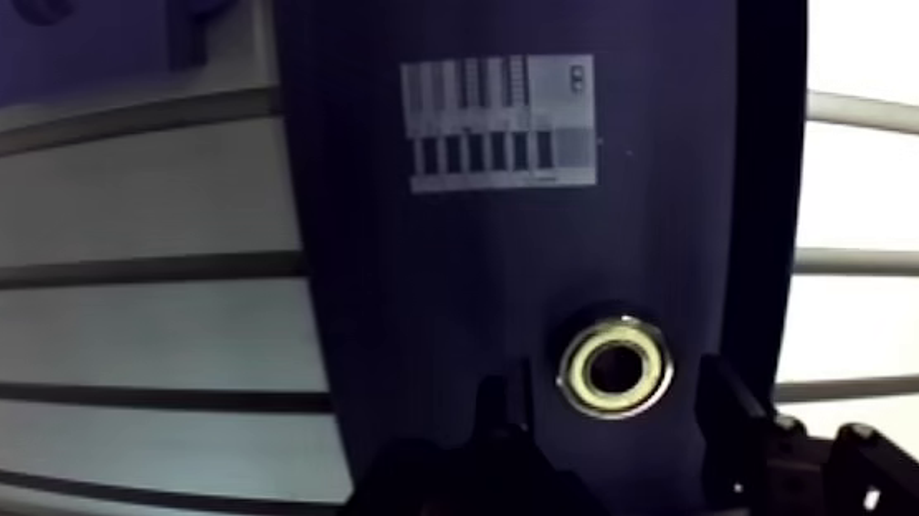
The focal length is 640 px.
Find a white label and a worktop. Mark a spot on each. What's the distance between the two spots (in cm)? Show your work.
White label: at (499, 123), depth ≈ 16.2 cm
Worktop: at (138, 199), depth ≈ 17.4 cm
Offset across the image ≈ 11.5 cm
Depth offset = 17.4 − 16.2 = 1.2 cm
Distance = √(offset across the image² + depth offset²) = √(11.5² + 1.2²) = 11.6 cm
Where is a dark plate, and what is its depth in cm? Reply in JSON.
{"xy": [422, 298], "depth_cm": 18.3}
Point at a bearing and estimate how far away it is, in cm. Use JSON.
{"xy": [615, 364], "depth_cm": 18.6}
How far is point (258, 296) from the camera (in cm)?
19.0
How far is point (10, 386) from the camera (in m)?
0.206
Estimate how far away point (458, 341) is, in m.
0.189
